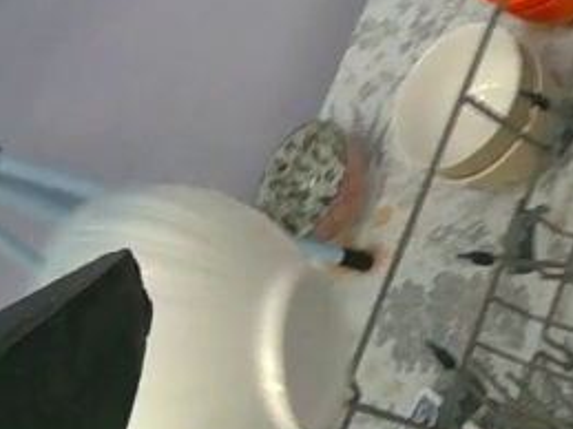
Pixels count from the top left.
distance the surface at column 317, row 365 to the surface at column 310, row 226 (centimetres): 50.6
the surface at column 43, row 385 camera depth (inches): 4.5
